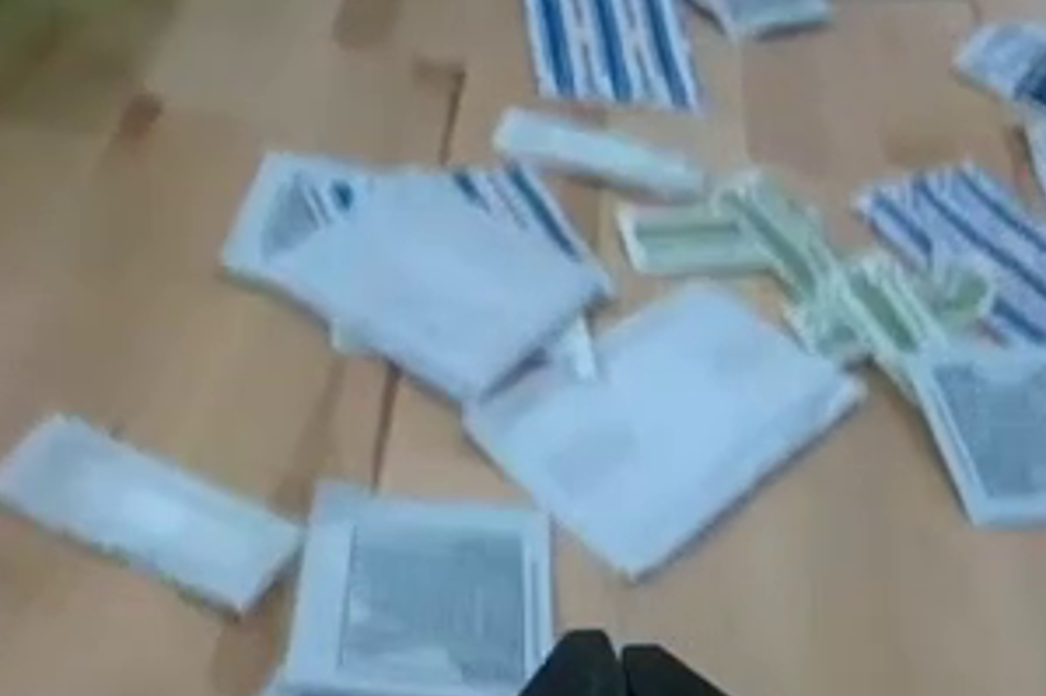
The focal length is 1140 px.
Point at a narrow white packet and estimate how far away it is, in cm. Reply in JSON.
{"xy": [92, 487], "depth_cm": 22.5}
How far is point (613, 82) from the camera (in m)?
0.348
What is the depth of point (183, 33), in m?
0.331
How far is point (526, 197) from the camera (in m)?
0.304
